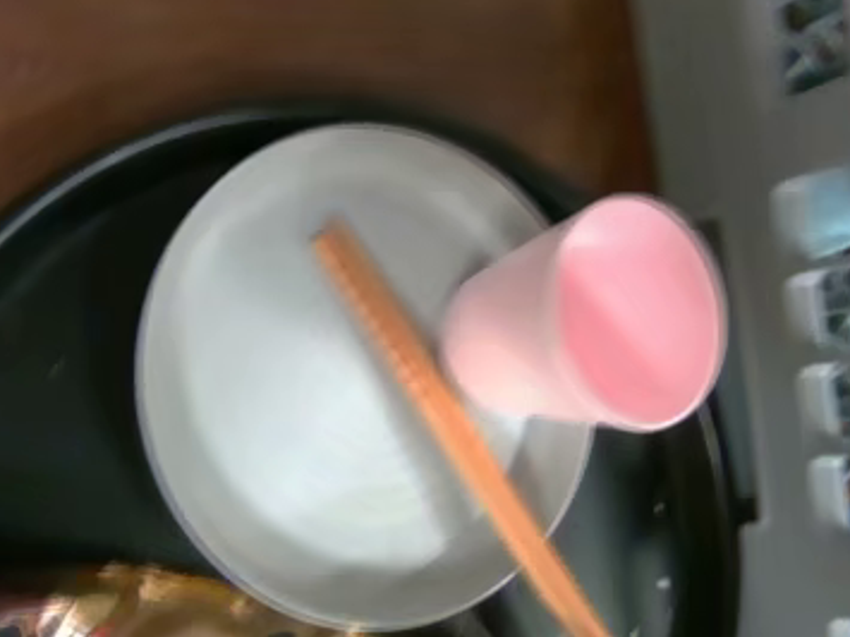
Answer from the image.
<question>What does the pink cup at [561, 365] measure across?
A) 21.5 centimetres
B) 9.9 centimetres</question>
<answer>B</answer>
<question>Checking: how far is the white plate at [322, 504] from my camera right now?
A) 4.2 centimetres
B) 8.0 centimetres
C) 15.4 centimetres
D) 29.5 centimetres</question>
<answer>D</answer>
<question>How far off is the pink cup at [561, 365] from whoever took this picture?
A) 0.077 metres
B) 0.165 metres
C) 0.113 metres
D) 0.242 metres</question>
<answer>D</answer>
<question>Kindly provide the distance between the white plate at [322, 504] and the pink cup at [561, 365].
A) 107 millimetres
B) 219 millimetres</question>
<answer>A</answer>
